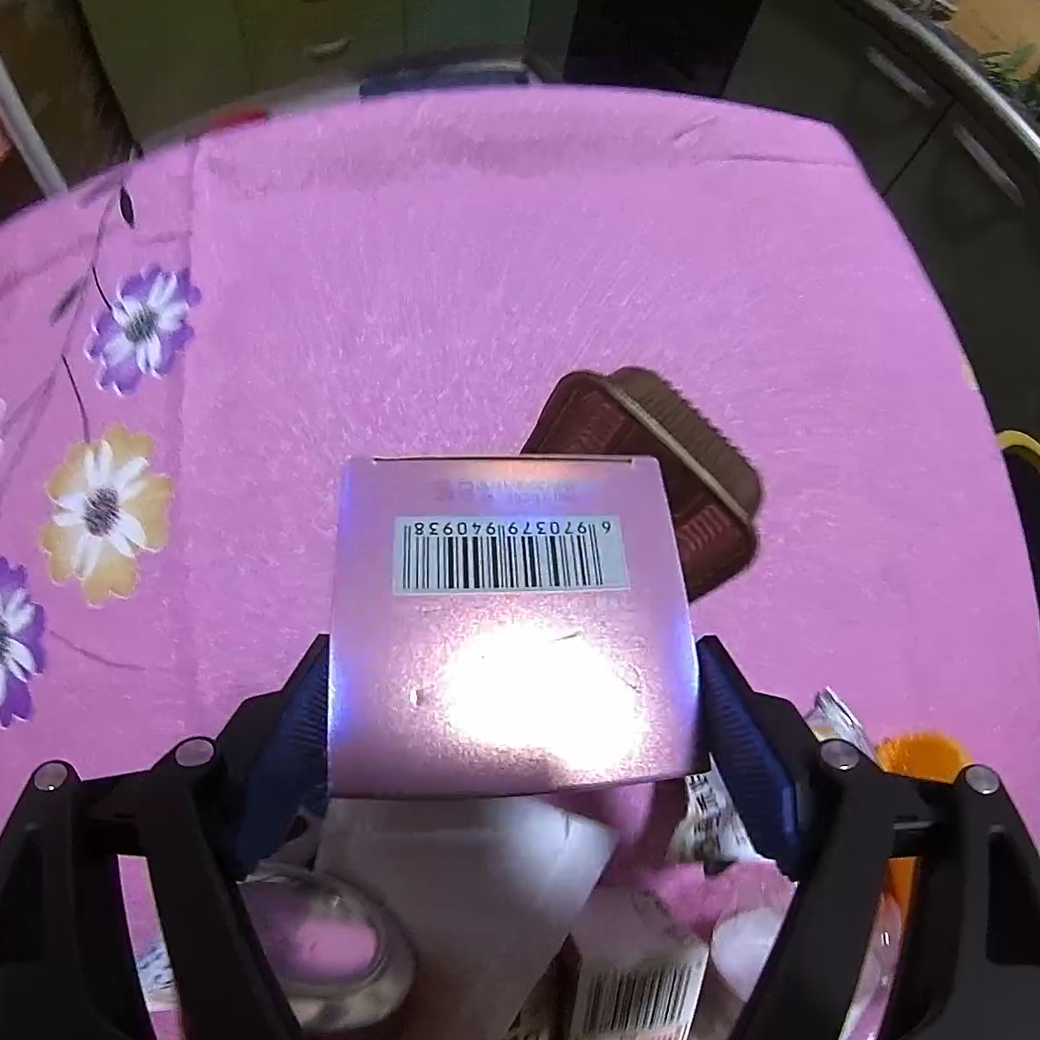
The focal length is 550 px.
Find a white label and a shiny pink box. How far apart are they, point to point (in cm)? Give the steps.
White label: at (439, 555), depth ~ 10.4 cm
Shiny pink box: at (512, 631), depth ~ 9.9 cm
Offset across the image ~ 2.0 cm
Depth offset = 10.4 - 9.9 = 0.5 cm
Straight-line distance = sqrt(offset across the image**2 + depth offset**2) = sqrt(2.0**2 + 0.5**2) = 2.1 cm
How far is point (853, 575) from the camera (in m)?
0.196
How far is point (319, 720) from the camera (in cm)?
8.9
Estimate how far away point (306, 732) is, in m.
0.084
